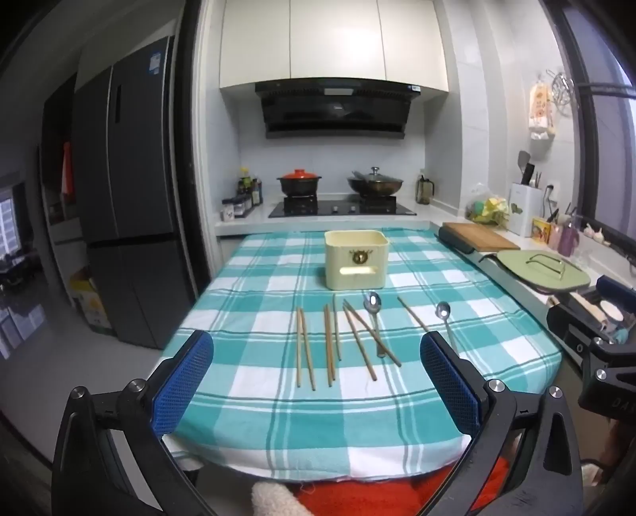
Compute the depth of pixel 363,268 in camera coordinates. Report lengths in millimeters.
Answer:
604mm
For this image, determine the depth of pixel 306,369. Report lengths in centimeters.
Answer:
38.5cm
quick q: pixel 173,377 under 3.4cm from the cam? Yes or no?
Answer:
no
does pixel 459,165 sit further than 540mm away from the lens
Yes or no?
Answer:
yes
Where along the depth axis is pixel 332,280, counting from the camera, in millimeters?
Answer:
622mm
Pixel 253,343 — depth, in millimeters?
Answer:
449mm
